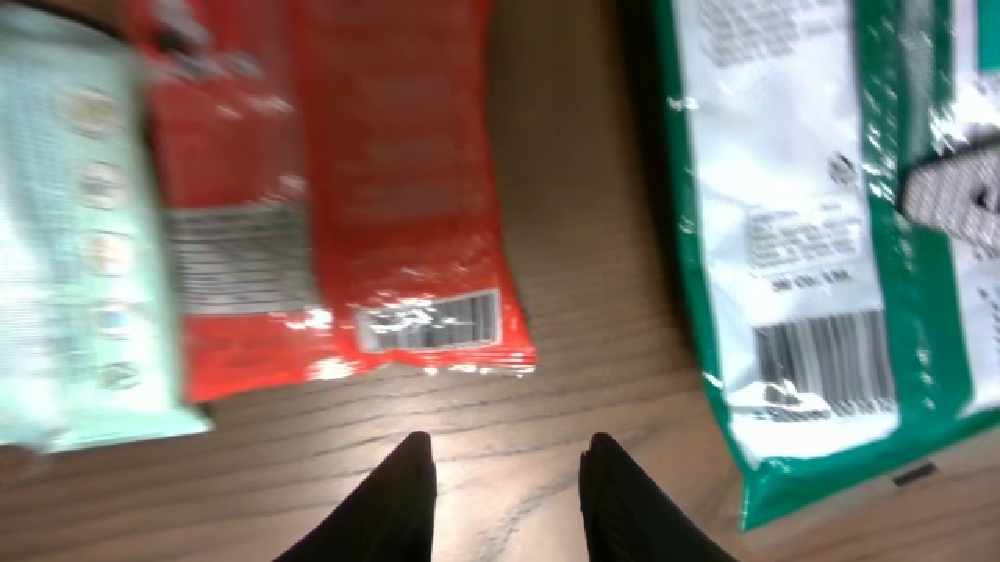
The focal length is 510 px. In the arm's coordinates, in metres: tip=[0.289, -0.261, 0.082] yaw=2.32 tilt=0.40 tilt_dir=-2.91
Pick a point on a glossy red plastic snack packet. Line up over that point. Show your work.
Glossy red plastic snack packet: at (391, 53)
Spot straight below the gripper: (457, 365)
Error right in the picture ≈ -0.020 m
Error up in the picture ≈ 0.088 m
Picture right, in the arm's axes = (cos(yaw), sin(yaw)) = (cos(2.32), sin(2.32)) = (-0.681, 0.732)
Picture up, in the arm's axes = (-sin(yaw), cos(yaw)) = (-0.732, -0.681)
Move = error right · picture right + error up · picture up = -0.020 · (-0.681, 0.732) + 0.088 · (-0.732, -0.681) = (-0.051, -0.075) m
Target = tip + move = (0.289, -0.261) + (-0.051, -0.075) = (0.238, -0.336) m
Length of the move = √((-0.051)² + (-0.075)²) = 0.091 m
Lined up already (within 0.02 m)? 0.091 ≥ 0.02, so no
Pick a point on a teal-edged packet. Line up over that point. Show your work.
Teal-edged packet: at (78, 194)
Spot straight below the gripper: (457, 365)
Error right in the picture ≈ -0.101 m
Error up in the picture ≈ 0.050 m
Picture right, in the arm's axes = (cos(yaw), sin(yaw)) = (cos(2.32), sin(2.32)) = (-0.681, 0.732)
Picture up, in the arm's axes = (-sin(yaw), cos(yaw)) = (-0.732, -0.681)
Move = error right · picture right + error up · picture up = -0.101 · (-0.681, 0.732) + 0.050 · (-0.732, -0.681) = (0.032, -0.108) m
Target = tip + move = (0.289, -0.261) + (0.032, -0.108) = (0.321, -0.369) m
Length of the move = √(0.032² + (-0.108)²) = 0.113 m
Lined up already (within 0.02 m)? 0.113 ≥ 0.02, so no
